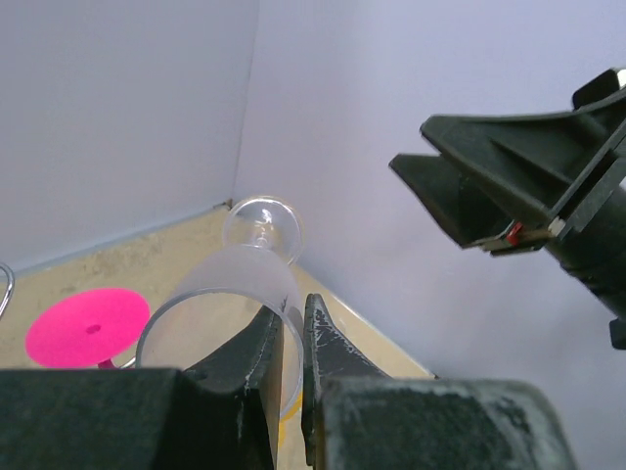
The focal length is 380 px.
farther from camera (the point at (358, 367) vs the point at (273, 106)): point at (273, 106)
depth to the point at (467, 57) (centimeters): 56
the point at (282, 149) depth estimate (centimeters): 85
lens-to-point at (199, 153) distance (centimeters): 85
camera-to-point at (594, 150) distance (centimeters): 20
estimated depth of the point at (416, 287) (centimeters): 74
